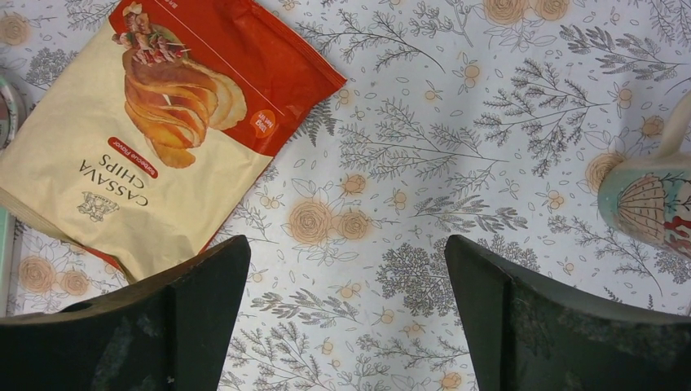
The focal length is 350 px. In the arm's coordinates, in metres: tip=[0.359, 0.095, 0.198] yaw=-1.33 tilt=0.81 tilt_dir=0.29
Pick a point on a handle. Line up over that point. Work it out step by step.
Handle: pixel (675, 132)
Where the gripper would land: (358, 205)
Error right in the picture ≈ 0.233 m
Error up in the picture ≈ 0.058 m
Picture right, in the arm's axes = (cos(yaw), sin(yaw)) = (cos(-1.33), sin(-1.33)) = (0.238, -0.971)
Picture up, in the arm's axes = (-sin(yaw), cos(yaw)) = (0.971, 0.238)
Move = error right × picture right + error up × picture up = 0.233 × (0.238, -0.971) + 0.058 × (0.971, 0.238) = (0.112, -0.212) m
Goal = tip + move = (0.359, 0.095) + (0.112, -0.212) = (0.471, -0.117) m
Distance to move = √(0.112² + (-0.212)²) = 0.240 m
Lined up already (within 0.02 m)? 0.240 ≥ 0.02, so no
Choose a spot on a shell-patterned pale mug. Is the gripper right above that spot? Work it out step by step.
Shell-patterned pale mug: pixel (644, 193)
Where the gripper would land: (358, 205)
Error right in the picture ≈ 0.220 m
Error up in the picture ≈ 0.014 m
Picture right, in the arm's axes = (cos(yaw), sin(yaw)) = (cos(-1.33), sin(-1.33)) = (0.238, -0.971)
Picture up, in the arm's axes = (-sin(yaw), cos(yaw)) = (0.971, 0.238)
Move = error right × picture right + error up × picture up = 0.220 × (0.238, -0.971) + 0.014 × (0.971, 0.238) = (0.066, -0.210) m
Goal = tip + move = (0.359, 0.095) + (0.066, -0.210) = (0.425, -0.115) m
Distance to move = √(0.066² + (-0.210)²) = 0.220 m
Lined up (within 0.02 m)? 0.220 ≥ 0.02, so no
